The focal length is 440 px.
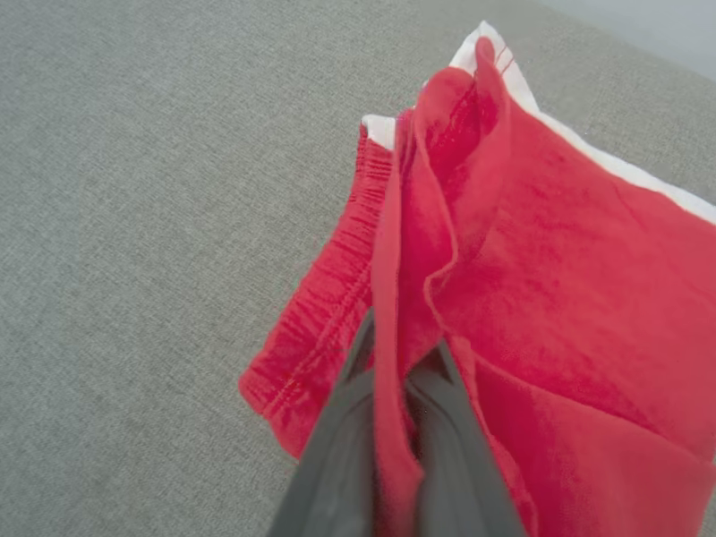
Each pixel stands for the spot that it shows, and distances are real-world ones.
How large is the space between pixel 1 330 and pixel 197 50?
0.17 meters

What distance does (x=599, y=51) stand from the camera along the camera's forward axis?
0.24 metres

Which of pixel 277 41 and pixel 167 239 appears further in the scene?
pixel 277 41

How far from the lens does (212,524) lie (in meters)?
0.15

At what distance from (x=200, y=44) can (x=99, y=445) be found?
20.8cm

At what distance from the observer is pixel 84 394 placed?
0.18 metres

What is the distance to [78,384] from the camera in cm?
17.9

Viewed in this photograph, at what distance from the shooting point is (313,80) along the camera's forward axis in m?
0.23

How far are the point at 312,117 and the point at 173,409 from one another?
14.5cm

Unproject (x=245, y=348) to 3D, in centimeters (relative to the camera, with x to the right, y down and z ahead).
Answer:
(-4.3, 3.1, 17.3)

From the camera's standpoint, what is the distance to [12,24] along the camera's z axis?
287 millimetres

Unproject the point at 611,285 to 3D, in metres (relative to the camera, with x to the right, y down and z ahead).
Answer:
(0.101, 0.006, 0.161)

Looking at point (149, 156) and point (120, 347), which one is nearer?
point (120, 347)

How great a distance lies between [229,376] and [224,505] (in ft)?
0.15

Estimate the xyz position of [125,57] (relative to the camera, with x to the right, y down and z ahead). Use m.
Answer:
(-0.124, -0.113, 0.258)

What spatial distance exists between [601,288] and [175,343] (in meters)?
0.17

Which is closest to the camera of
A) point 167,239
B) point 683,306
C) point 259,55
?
point 683,306

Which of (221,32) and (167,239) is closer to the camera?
(167,239)

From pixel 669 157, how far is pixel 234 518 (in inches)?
9.63

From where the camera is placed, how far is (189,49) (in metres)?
0.26

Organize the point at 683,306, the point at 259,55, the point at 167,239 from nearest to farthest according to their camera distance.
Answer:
the point at 683,306, the point at 167,239, the point at 259,55

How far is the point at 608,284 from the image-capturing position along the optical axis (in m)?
0.16

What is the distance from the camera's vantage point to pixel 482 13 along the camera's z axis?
0.26m
